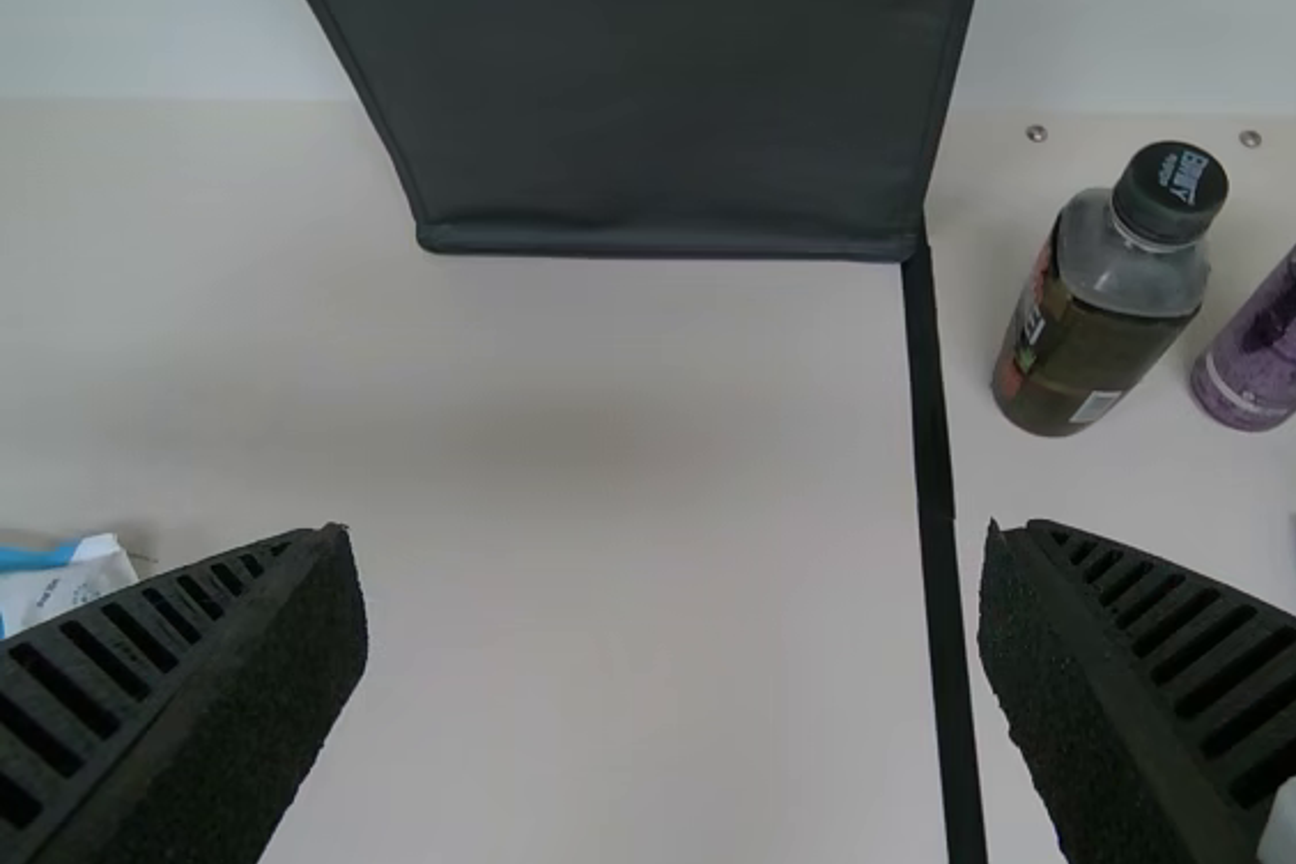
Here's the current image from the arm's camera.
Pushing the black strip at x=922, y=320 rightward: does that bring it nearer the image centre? no
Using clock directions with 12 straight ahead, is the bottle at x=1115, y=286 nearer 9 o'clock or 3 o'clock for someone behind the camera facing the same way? 3 o'clock
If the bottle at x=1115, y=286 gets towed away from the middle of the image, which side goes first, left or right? right
